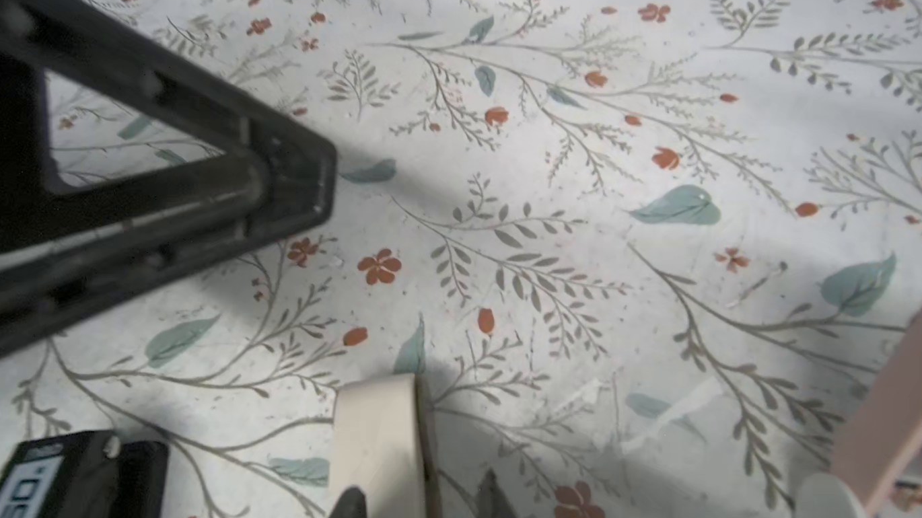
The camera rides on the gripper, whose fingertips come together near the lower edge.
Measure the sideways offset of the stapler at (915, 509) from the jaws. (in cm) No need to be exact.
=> right: 12
